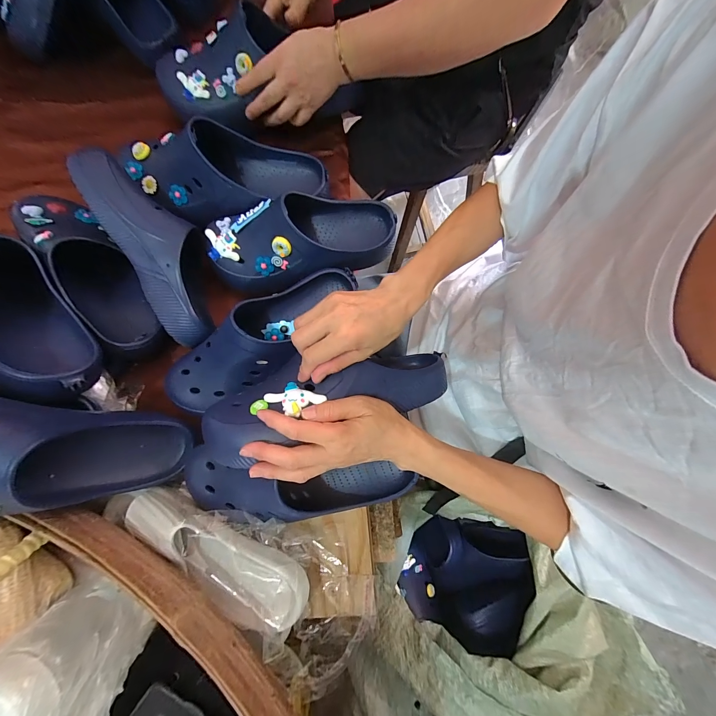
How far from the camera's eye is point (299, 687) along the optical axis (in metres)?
0.356

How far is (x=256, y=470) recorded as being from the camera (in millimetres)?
284

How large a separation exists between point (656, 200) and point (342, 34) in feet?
1.395

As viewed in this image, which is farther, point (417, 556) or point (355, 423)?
point (417, 556)

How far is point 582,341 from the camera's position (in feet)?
0.801

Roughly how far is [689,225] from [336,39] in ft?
1.516

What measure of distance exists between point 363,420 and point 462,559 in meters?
0.616

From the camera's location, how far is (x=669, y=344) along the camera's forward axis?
0.168 metres

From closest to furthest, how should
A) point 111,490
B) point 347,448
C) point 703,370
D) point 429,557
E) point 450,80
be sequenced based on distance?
1. point 703,370
2. point 347,448
3. point 111,490
4. point 450,80
5. point 429,557

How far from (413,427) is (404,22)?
455mm

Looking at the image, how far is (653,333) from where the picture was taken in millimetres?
176

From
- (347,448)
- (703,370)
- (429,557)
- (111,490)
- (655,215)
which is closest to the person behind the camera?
(703,370)

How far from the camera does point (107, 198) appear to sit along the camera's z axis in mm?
360

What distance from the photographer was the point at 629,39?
21.0 centimetres

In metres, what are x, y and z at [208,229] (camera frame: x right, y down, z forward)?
(-0.201, -0.173, 0.413)

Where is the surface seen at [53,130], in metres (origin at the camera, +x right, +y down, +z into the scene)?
(-0.533, -0.399, 0.537)

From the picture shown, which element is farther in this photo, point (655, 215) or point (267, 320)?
point (267, 320)

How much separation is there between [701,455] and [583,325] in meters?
0.105

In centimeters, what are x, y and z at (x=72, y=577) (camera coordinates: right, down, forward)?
(-33.0, 25.4, 35.5)

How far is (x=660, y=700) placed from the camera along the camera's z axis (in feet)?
1.848

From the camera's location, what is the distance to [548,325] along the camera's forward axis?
0.954ft

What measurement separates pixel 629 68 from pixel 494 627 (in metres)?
0.845

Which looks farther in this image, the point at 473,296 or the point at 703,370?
the point at 473,296
